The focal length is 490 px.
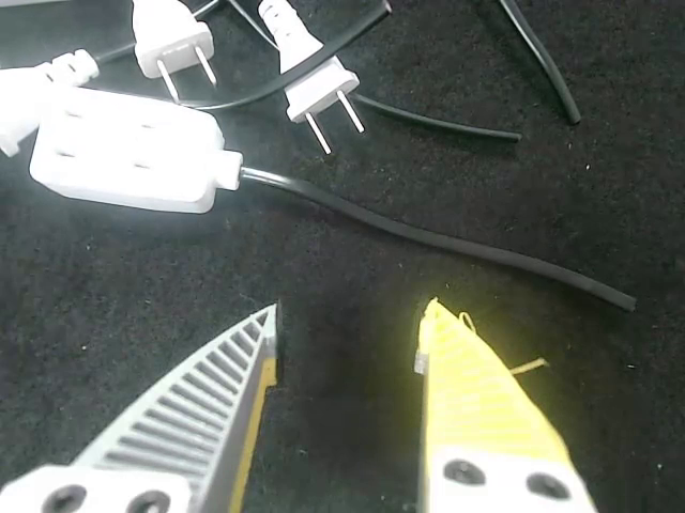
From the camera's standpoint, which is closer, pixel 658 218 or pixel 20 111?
pixel 20 111

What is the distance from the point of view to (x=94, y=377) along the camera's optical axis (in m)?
0.15

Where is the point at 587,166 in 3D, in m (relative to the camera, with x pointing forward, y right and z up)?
(0.168, 0.088, 0.029)

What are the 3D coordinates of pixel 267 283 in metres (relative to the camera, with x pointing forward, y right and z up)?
(0.158, -0.020, -0.011)

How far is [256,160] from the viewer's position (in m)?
0.16

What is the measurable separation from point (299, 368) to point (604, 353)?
0.10 meters

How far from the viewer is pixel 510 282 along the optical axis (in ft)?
0.53

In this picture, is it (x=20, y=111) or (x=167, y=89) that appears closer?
(x=20, y=111)

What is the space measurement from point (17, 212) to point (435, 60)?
5.85 inches

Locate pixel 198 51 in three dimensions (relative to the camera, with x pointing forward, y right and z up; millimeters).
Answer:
(159, -43, 64)

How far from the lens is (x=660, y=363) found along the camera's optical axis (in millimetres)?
159

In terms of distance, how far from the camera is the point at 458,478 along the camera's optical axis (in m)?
0.08

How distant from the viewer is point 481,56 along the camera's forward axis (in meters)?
0.17

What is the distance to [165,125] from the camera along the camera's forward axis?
0.14 meters

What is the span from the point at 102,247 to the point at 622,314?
171 mm

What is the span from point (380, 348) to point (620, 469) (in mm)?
84

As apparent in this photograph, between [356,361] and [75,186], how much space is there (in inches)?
3.87

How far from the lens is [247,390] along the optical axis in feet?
0.33

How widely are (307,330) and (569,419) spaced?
87 mm

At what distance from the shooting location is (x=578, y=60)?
174 mm
